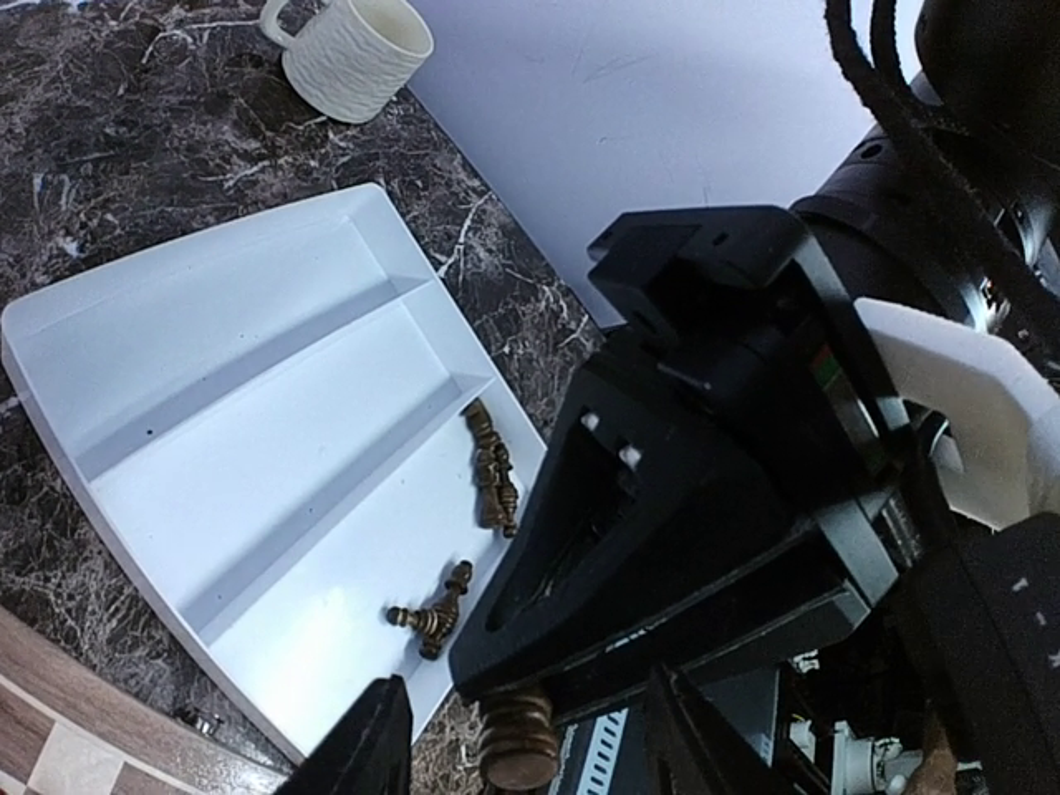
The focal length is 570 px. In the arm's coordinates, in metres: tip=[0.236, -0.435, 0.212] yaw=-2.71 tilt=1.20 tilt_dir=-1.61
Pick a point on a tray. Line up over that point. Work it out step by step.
Tray: at (249, 414)
Where the gripper would land: (529, 701)
Error right in the image ~ 0.001 m
Error up in the image ~ 0.138 m
Image right, in the arm's axes = (cos(yaw), sin(yaw)) = (cos(-2.71), sin(-2.71)) = (-0.908, -0.418)
Image up, in the arm's axes = (-sin(yaw), cos(yaw)) = (0.418, -0.908)
Move = error right * image right + error up * image up = 0.001 * (-0.908, -0.418) + 0.138 * (0.418, -0.908) = (0.057, -0.126) m
Goal = tip + move = (0.236, -0.435) + (0.057, -0.126) = (0.293, -0.561) m
Length of the move = sqrt(0.057**2 + (-0.126)**2) = 0.138 m
Already lined up (within 0.02 m)? 0.138 >= 0.02, so no
